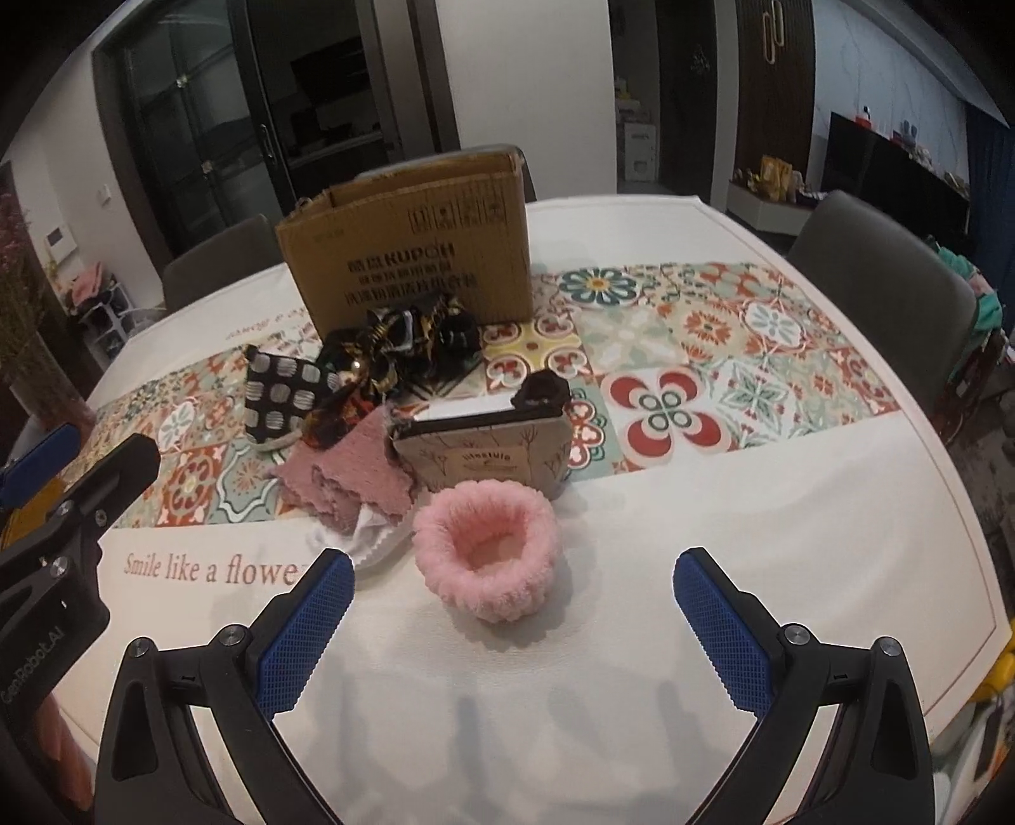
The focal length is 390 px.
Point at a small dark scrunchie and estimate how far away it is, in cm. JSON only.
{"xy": [543, 388], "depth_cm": 30.4}
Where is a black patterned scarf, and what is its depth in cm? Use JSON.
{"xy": [406, 343], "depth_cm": 30.2}
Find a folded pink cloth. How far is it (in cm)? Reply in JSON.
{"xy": [343, 483], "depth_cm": 24.2}
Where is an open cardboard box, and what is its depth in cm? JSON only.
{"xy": [413, 254], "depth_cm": 31.1}
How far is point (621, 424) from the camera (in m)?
0.288
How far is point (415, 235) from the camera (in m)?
0.296
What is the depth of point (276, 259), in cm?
66.2
